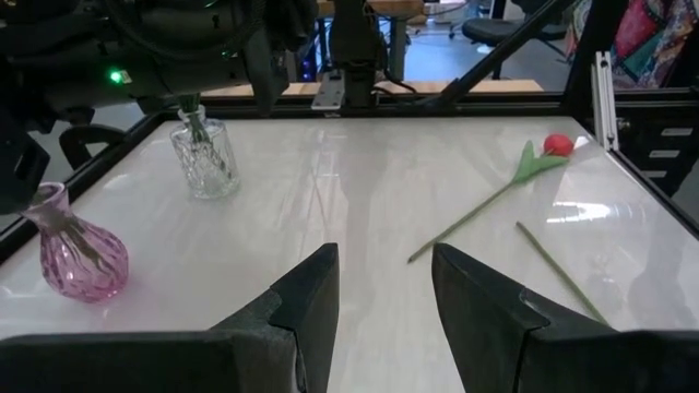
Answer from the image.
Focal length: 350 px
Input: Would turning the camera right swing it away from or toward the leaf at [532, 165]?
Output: Toward
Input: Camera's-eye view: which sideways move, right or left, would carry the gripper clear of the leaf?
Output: Left
